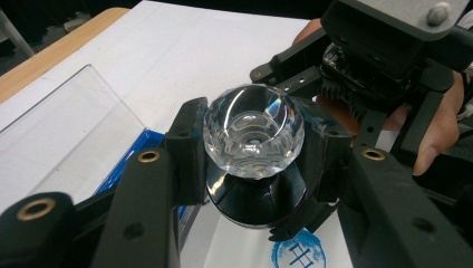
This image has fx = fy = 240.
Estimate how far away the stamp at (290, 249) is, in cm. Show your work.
True size ~ 3.9 cm
Endpoints: (273, 249), (321, 249)
Size in the image = 321 - 273 = 48 px
Distance from the camera = focal length * true size / size in the image = 240 * 3.9 / 48 = 19.5 cm
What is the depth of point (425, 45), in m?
0.100
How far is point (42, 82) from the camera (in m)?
0.350
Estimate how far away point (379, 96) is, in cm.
12.8
